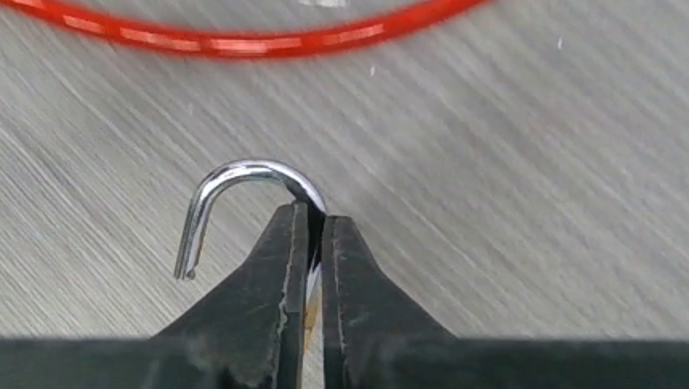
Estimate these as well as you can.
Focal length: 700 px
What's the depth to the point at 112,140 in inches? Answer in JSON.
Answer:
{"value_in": 12.4}
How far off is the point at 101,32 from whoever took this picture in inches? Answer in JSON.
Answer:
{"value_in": 12.2}
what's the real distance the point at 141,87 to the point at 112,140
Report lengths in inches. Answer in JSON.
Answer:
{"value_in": 1.1}
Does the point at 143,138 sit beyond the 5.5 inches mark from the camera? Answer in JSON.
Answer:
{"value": true}
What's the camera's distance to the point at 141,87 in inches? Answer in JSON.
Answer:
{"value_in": 12.6}
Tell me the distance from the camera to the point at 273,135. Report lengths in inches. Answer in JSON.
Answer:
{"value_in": 12.5}
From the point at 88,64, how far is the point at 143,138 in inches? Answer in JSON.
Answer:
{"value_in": 1.8}
